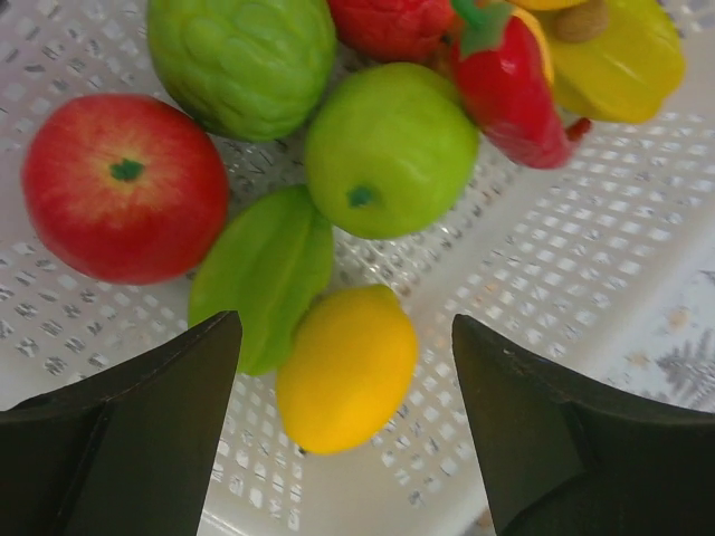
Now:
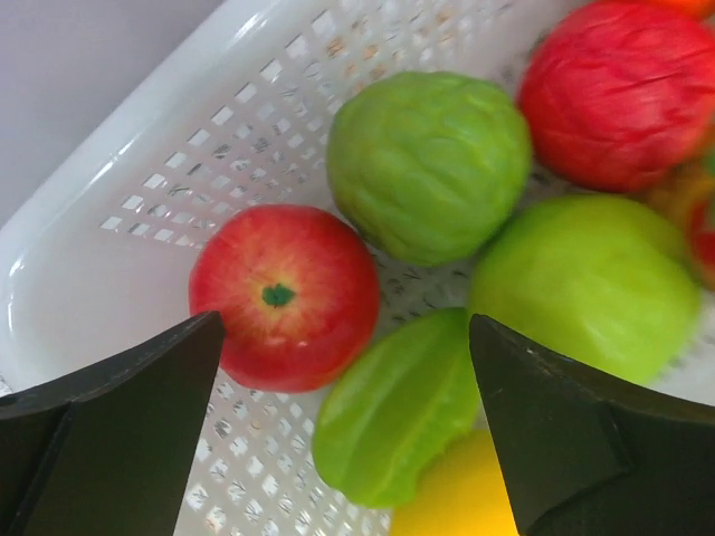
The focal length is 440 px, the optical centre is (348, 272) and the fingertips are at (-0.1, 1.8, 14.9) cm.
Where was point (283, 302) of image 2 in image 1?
[133, 175]
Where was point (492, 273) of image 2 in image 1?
[319, 133]
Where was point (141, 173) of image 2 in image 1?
out of view
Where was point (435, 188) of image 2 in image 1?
[255, 52]
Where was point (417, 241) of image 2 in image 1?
[248, 109]
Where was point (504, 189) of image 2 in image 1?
[316, 53]
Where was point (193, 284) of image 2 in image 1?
[26, 175]
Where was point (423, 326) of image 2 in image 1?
[273, 200]
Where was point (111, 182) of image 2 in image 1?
out of view
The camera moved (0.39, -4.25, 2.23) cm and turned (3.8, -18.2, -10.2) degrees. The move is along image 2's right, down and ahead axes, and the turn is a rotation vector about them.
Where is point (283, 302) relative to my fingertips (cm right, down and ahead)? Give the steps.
Same point in image 1: (133, 175)
Lens distortion: small
With the camera's turn undone = (133, 175) rotated by (-3.8, 18.2, 10.2) degrees = (304, 191)
Shift in y = 191 - 302 = -111 px
Pixels from centre = 191 - 272 = -81 px
Depth = (focal length * move down - pixels from centre * move ahead) / shift = (440 * (-4.25) - (-81) * 2.23) / (-111) = (-1870 - (-180.63)) / (-111) = -1689.37 / (-111) = 15.2 cm
Right of the camera = (x - centre x) * depth / focal length = (283 - 348) * 15.2 / 440 = -2.2 cm
Down from the camera = (y - centre y) * depth / focal length = (302 - 272) * 15.2 / 440 = 1.0 cm
From the fingertips = (right, down, depth) - fingertips = (-2.2, 1.0, 15.2) - (-0.1, 1.8, 14.9) = (-2.1, -0.8, 0.3) cm
If I closed now, would that point be between the fingertips? maybe
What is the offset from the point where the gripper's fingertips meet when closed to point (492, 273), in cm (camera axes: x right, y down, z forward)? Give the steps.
Same point in image 1: (319, 133)
Lens distortion: small
With the camera's turn undone = (319, 133) rotated by (-3.8, 18.2, 10.2) degrees = (483, 170)
Shift in y = 170 - 273 = -103 px
Pixels from centre = 170 - 272 = -102 px
Depth = (focal length * move down - pixels from centre * move ahead) / shift = (440 * (-4.25) - (-102) * 2.23) / (-103) = (-1870 - (-227.46)) / (-103) = -1642.54 / (-103) = 15.9 cm
Right of the camera = (x - centre x) * depth / focal length = (492 - 348) * 15.9 / 440 = 5.2 cm
Down from the camera = (y - centre y) * depth / focal length = (273 - 272) * 15.9 / 440 = 0.0 cm
From the fingertips = (right, down, depth) - fingertips = (5.2, 0.0, 15.9) - (-0.1, 1.8, 14.9) = (5.3, -1.8, 1.0) cm
If I closed now, would that point be between the fingertips? no
